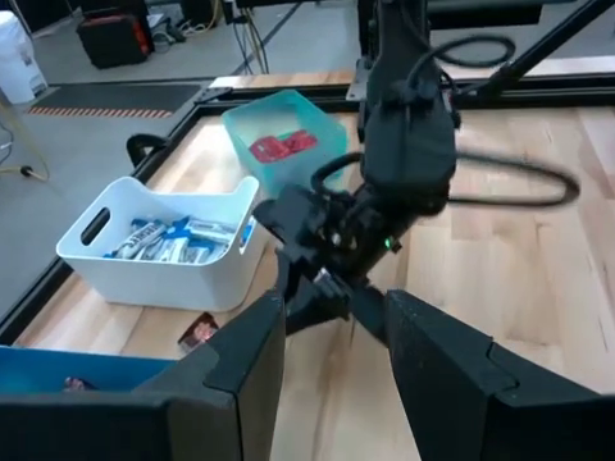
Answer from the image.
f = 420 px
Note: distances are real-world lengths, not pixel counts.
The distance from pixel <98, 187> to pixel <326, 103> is 193 cm.
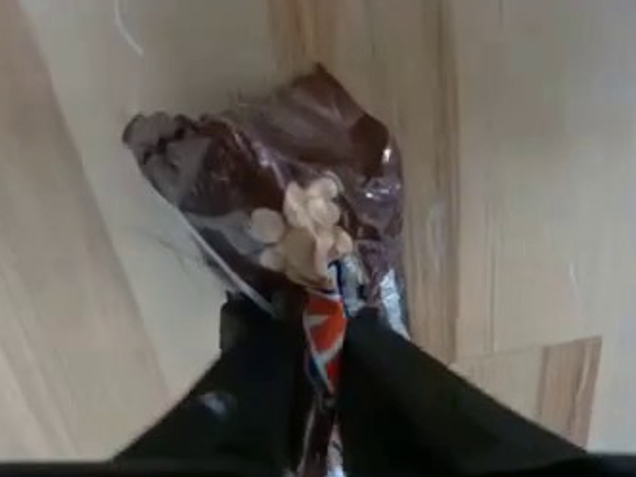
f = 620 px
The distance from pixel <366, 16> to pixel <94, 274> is 6 cm.
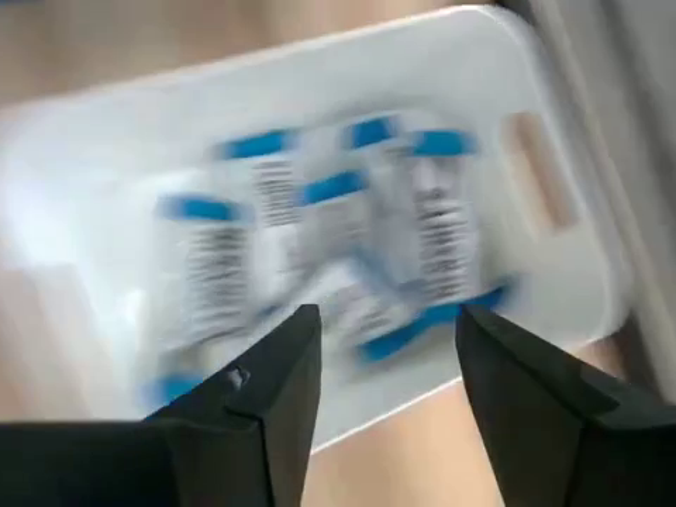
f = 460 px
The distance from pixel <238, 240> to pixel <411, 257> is 8 cm.
